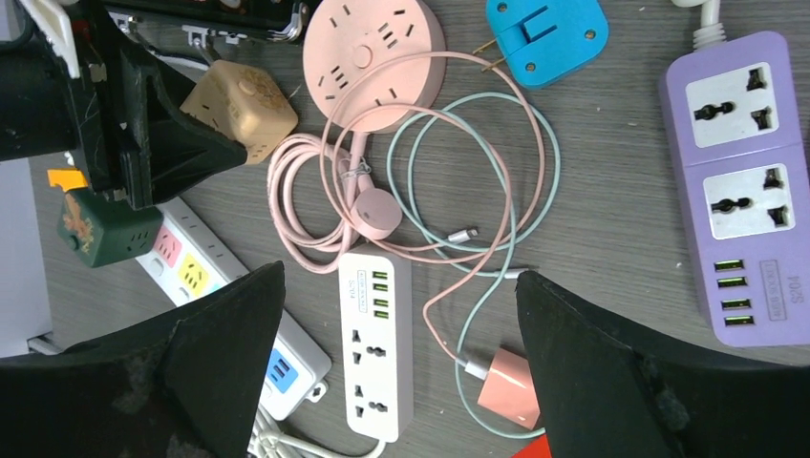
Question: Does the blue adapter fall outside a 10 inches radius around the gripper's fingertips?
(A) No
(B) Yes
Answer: A

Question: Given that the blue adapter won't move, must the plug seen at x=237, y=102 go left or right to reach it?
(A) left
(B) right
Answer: B

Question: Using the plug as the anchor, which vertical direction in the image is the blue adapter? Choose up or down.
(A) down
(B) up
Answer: B

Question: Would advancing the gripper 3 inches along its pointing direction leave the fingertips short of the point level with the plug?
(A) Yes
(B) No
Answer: A

